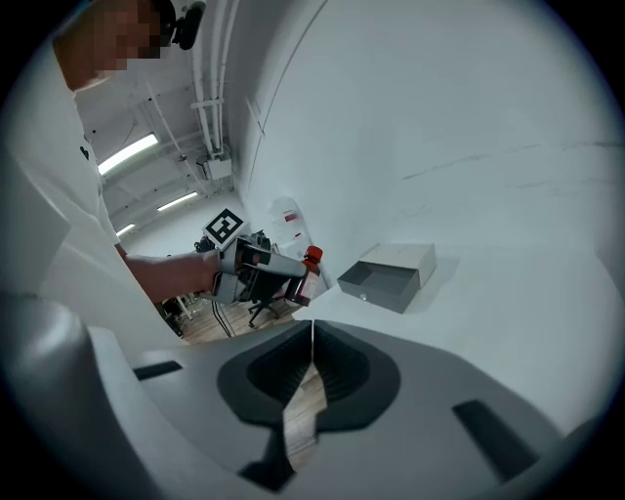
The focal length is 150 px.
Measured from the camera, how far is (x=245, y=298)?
222 mm

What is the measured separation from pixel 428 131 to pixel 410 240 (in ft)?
1.397

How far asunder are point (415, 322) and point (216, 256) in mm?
398

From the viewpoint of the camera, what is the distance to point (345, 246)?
98.4cm

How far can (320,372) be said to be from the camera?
9.2 centimetres

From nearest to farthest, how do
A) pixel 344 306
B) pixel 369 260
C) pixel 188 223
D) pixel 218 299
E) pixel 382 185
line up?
pixel 218 299 < pixel 344 306 < pixel 369 260 < pixel 382 185 < pixel 188 223

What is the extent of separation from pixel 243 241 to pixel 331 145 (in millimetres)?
738

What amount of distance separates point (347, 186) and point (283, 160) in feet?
2.383

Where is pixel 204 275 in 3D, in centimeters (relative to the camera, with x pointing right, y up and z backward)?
(-17.6, -4.5, -20.7)

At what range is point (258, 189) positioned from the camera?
211.2cm

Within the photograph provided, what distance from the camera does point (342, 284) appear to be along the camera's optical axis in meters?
0.448

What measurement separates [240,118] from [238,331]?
2763mm

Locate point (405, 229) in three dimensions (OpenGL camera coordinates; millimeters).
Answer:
(399, 82, -572)

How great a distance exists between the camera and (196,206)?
3415mm

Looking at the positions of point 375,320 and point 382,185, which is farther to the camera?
point 382,185

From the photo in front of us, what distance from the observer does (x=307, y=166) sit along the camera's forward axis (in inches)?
36.67

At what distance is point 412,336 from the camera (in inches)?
9.08

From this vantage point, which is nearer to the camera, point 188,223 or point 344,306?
point 344,306

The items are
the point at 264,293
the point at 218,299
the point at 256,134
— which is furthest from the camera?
the point at 256,134

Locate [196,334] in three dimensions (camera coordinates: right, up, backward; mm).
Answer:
(-1788, -1333, -1735)

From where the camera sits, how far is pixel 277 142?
1.078 m

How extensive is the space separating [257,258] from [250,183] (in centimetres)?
257.1
